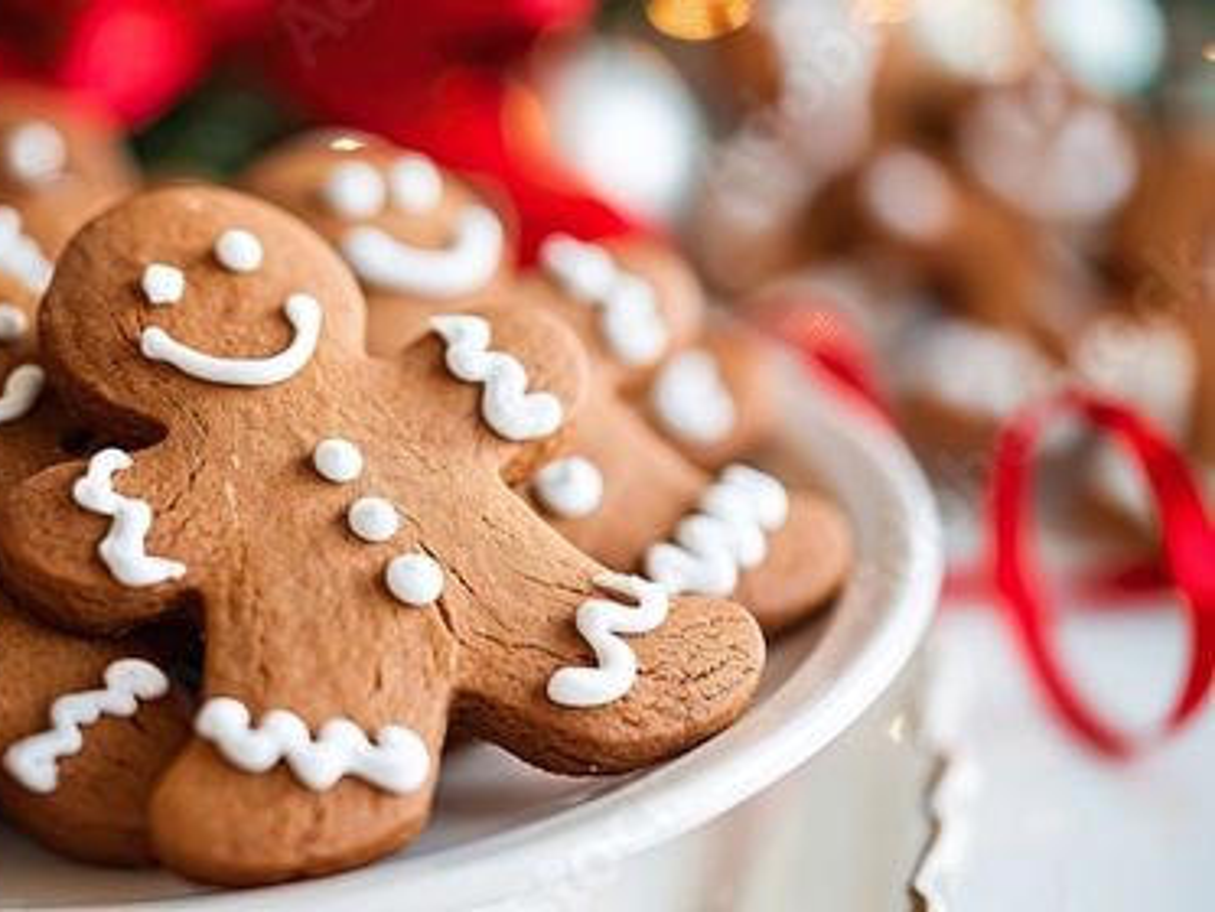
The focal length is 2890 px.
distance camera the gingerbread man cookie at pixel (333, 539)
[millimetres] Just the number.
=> 359
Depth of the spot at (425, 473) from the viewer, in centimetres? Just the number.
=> 37.0
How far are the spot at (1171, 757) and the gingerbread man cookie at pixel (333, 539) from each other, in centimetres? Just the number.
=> 16.5
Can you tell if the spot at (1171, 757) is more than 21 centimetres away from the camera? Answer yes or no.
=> Yes.
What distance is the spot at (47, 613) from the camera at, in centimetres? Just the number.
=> 35.4
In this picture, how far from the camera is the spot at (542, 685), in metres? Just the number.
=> 0.354
